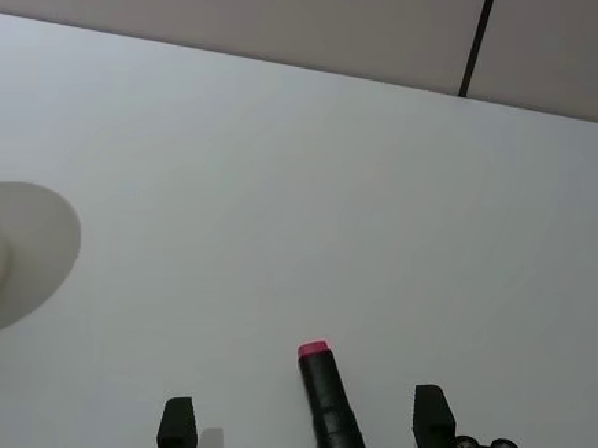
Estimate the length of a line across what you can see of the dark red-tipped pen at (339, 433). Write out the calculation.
Real size ≈ 1.5 cm
Endpoints: (317, 440), (356, 428)
Apparent size = sqrt((356 - 317)^2 + (440 - 428)^2) = 41 px
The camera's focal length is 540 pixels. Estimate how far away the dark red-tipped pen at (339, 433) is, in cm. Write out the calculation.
Distance from the camera = focal length * real size / apparent size = 540 * 1.5 / 41 = 19.8 cm
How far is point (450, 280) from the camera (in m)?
0.241
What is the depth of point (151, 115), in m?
0.316
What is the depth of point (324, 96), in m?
0.321
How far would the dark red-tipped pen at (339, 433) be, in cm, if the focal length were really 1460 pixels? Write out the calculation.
Distance from the camera = focal length * real size / apparent size = 1460 * 1.5 / 41 = 53.4 cm
